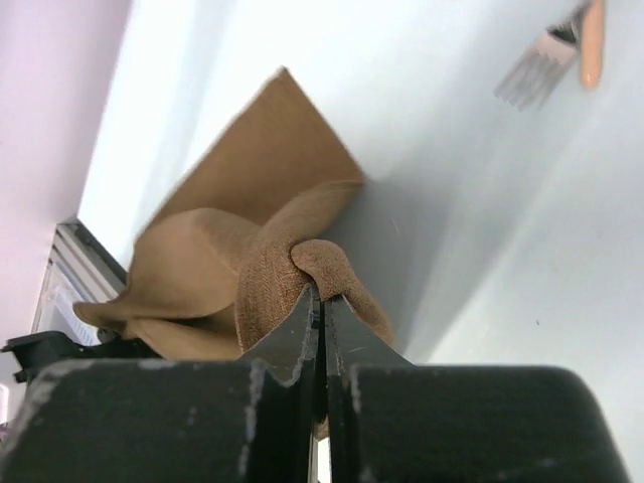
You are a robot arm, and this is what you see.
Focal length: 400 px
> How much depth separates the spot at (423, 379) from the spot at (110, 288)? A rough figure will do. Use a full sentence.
Depth-wise, the spot at (110, 288) exceeds the spot at (423, 379) by 56 cm.
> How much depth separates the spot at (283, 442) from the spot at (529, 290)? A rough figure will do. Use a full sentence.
Depth-wise, the spot at (529, 290) exceeds the spot at (283, 442) by 23 cm.
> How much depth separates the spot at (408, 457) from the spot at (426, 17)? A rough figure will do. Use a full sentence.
Depth-wise, the spot at (426, 17) exceeds the spot at (408, 457) by 29 cm.
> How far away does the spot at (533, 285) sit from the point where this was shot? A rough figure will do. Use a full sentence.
Seen from the camera, the spot at (533, 285) lies at a depth of 28 cm.
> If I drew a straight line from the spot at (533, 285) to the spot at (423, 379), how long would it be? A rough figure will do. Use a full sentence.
Between the spot at (533, 285) and the spot at (423, 379), the distance is 29 cm.
